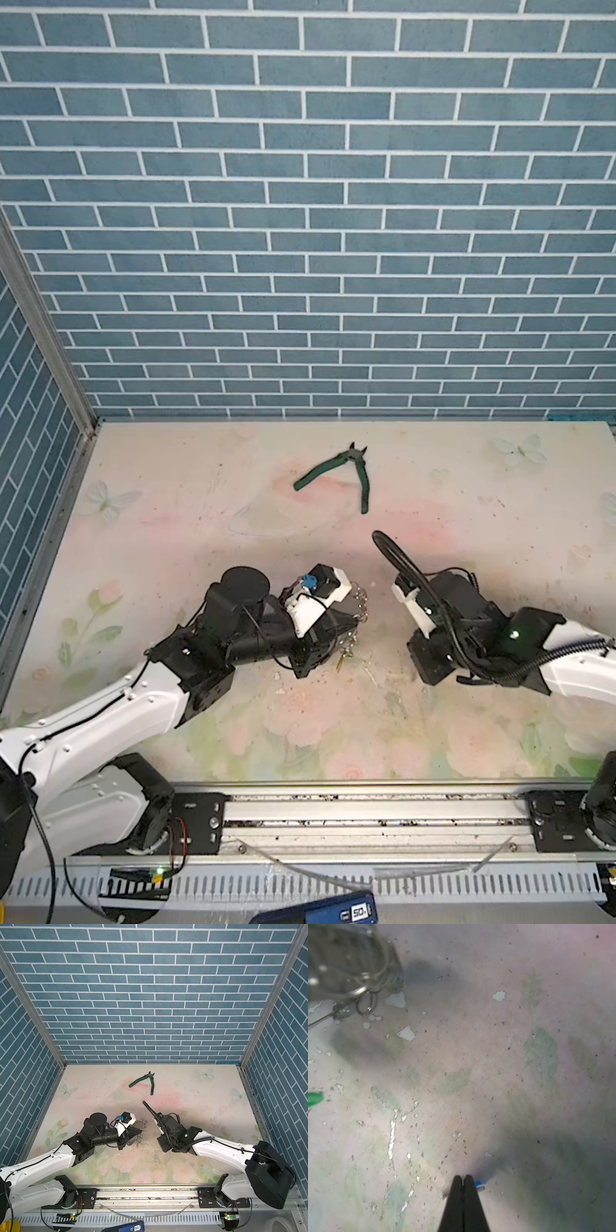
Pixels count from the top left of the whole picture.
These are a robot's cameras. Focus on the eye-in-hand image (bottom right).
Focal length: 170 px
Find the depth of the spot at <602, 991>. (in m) About 0.164 m.
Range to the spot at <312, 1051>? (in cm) About 17.3 cm.
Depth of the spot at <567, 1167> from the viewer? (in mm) About 145 mm.
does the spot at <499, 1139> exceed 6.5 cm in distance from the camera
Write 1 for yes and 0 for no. 1
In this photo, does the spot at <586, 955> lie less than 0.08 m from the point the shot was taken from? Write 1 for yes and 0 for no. 0
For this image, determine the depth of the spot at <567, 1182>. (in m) About 0.143 m.
